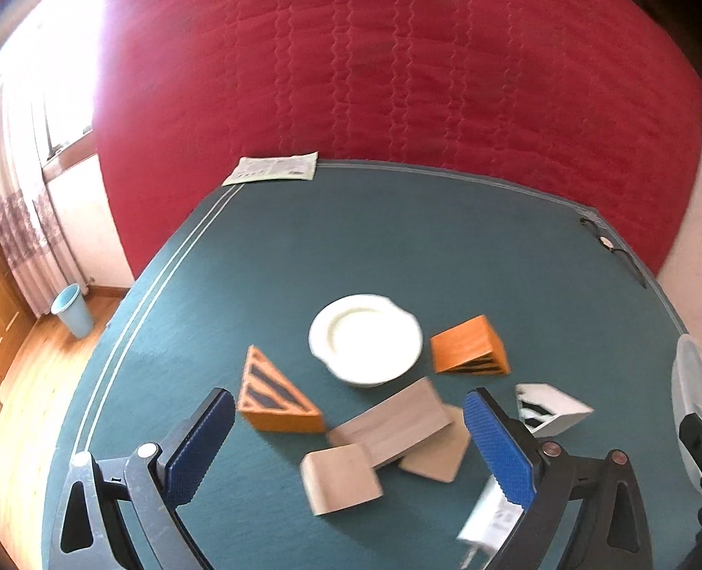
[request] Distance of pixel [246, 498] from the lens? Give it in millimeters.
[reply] approximately 108mm
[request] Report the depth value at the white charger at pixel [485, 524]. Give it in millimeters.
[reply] approximately 83mm
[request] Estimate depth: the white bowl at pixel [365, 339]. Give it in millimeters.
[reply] approximately 166mm
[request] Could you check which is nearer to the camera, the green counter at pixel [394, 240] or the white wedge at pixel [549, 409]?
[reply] the white wedge
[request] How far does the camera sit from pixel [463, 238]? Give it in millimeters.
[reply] approximately 294mm
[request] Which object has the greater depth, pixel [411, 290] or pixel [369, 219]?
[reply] pixel [369, 219]
